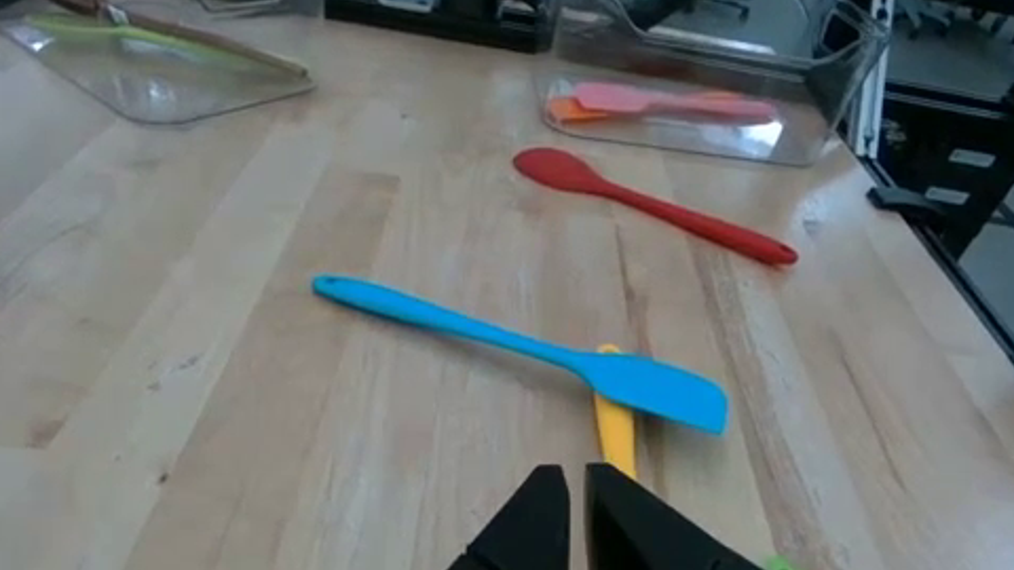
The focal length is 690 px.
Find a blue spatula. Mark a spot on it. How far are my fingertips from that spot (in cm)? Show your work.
Where the fingertips would meet: at (569, 488), depth: about 11.0 cm
Blue spatula: at (522, 351), depth: about 31.2 cm
Ahead = object depth - fingertip depth = 31.2 - 11.0 = 20.2 cm
Right of the fingertips: about -0.3 cm
Down from the fingertips: about -2.7 cm
Total distance = sqrt(ahead^2 + right^2 + down^2) = sqrt(20.2^2 + (-0.3)^2 + (-2.7)^2) = 20.4 cm
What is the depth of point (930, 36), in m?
4.13
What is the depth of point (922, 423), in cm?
33.8
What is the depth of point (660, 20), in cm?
64.2
